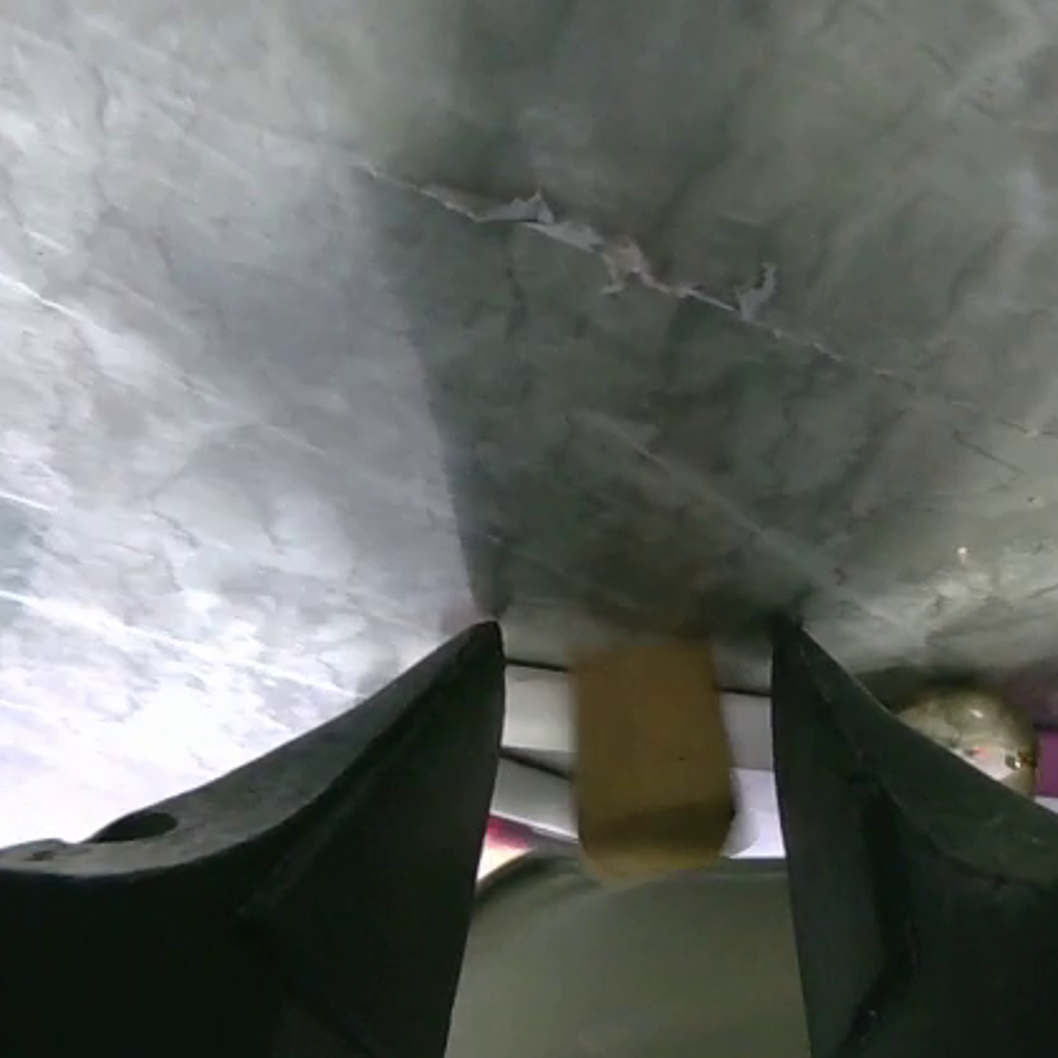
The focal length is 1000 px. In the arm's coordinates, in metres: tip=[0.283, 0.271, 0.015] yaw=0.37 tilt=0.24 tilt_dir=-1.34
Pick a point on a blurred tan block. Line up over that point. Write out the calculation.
Blurred tan block: at (642, 753)
Where the gripper would land: (632, 644)
Offset right in the image ≈ 0.002 m
Offset up in the image ≈ -0.004 m
Image right, in the arm's axes = (cos(yaw), sin(yaw)) = (cos(0.37), sin(0.37)) = (0.932, 0.362)
Image up, in the arm's axes = (-sin(yaw), cos(yaw)) = (-0.362, 0.932)
Move = offset right × image right + offset up × image up = 0.002 × (0.932, 0.362) + (-0.004) × (-0.362, 0.932) = (0.003, -0.003) m
Target = tip + move = (0.283, 0.271) + (0.003, -0.003) = (0.286, 0.268) m
Length of the move = √(0.003² + (-0.003)²) = 0.004 m
Lined up to begin with (within 0.02 m)? 0.004 < 0.02, so yes
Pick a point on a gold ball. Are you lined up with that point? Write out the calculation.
Gold ball: at (970, 728)
Where the gripper would land: (632, 644)
Offset right in the image ≈ 0.052 m
Offset up in the image ≈ -0.008 m
Image right, in the arm's axes = (cos(yaw), sin(yaw)) = (cos(0.37), sin(0.37)) = (0.932, 0.362)
Image up, in the arm's axes = (-sin(yaw), cos(yaw)) = (-0.362, 0.932)
Move = offset right × image right + offset up × image up = 0.052 × (0.932, 0.362) + (-0.008) × (-0.362, 0.932) = (0.051, 0.011) m
Target = tip + move = (0.283, 0.271) + (0.051, 0.011) = (0.334, 0.282) m
Length of the move = √(0.051² + 0.011²) = 0.052 m
Lined up (within 0.02 m)? 0.052 ≥ 0.02, so no
